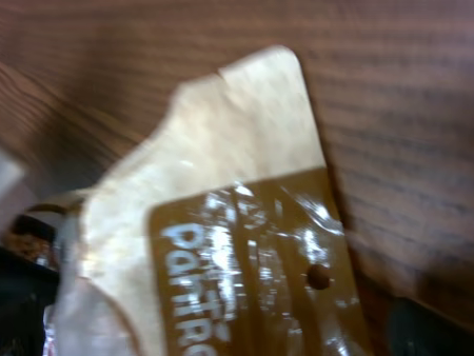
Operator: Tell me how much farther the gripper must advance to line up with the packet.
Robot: ~25 mm
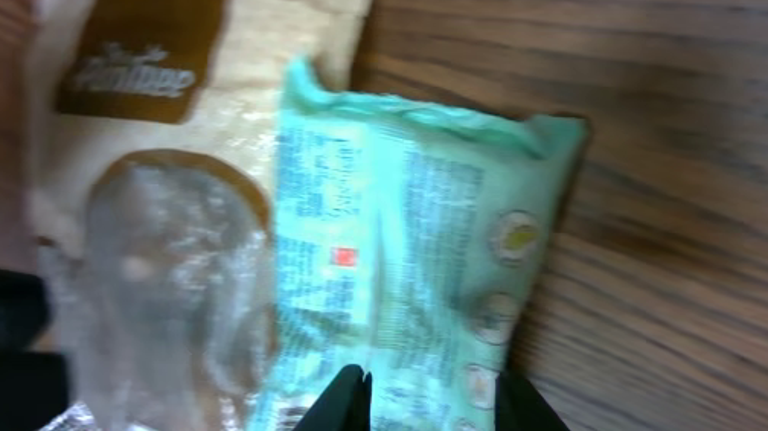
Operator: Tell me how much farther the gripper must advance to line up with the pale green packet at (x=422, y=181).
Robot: ~34 mm
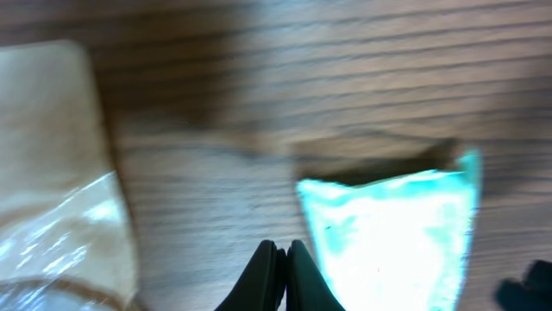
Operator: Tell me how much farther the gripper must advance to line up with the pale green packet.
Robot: ~28 mm
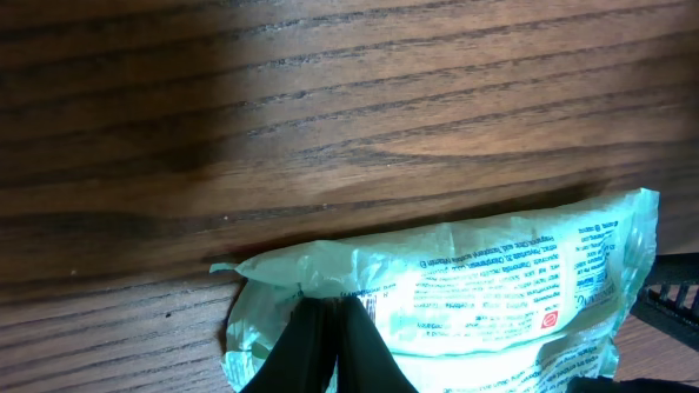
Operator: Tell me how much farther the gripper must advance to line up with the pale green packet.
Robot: ~8 mm
